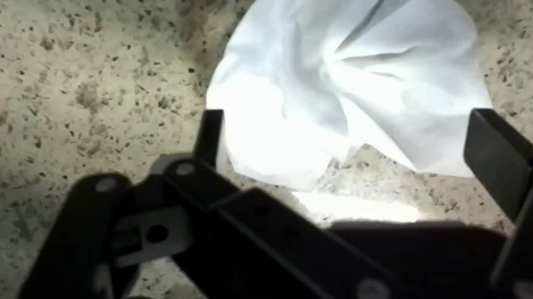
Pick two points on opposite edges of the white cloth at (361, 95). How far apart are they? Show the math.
Actual span ~ 12.2 cm
Endpoints: (249, 8), (463, 175)
Span in pixels = sqrt((463 - 249)**2 + (175 - 8)**2) = 271 px
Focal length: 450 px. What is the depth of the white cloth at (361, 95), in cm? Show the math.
Depth = focal length * actual span / span in pixels = 450 * 12.2 / 271 = 20.3 cm
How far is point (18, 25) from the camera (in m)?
0.20
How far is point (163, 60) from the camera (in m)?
0.21
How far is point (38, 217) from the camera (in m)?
0.22
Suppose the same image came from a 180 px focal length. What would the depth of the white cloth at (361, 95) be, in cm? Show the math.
Depth = focal length * actual span / span in pixels = 180 * 12.2 / 271 = 8.1 cm
